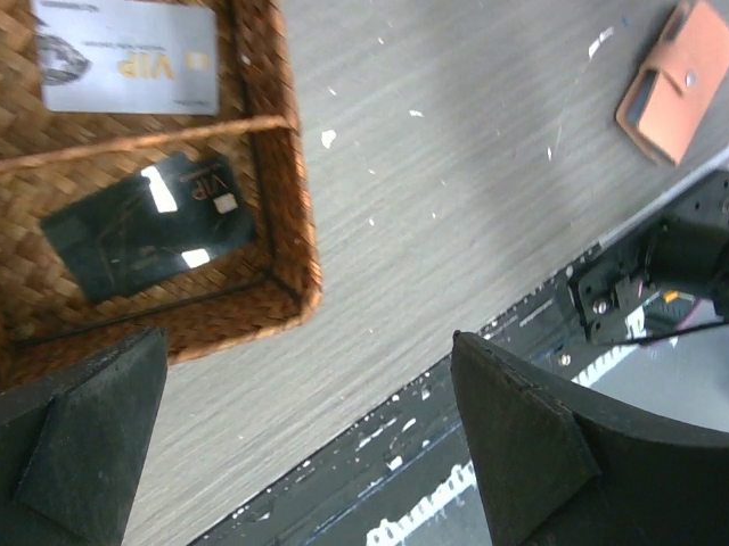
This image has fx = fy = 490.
Question: If you had to point to where the card holder at (682, 71) isn't, would you point right or left of centre?
A. right
B. left
Answer: B

Question: Ranking the objects by how close they appear to the image's bottom edge, closest first, does the dark card at (149, 228) rank above the silvery credit card at (125, 51)?
A. no
B. yes
Answer: B

Question: Which side of the image centre has room free of the card holder at (682, 71), right or left?
A. right
B. left
Answer: B

